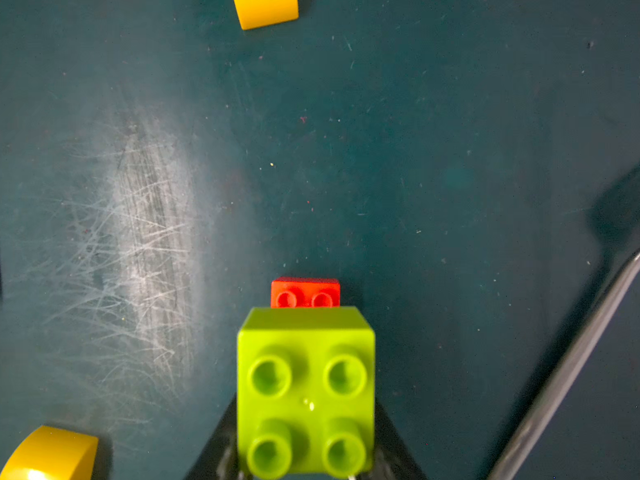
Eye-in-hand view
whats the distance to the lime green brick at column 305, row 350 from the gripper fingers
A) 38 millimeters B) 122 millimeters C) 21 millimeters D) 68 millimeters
A)
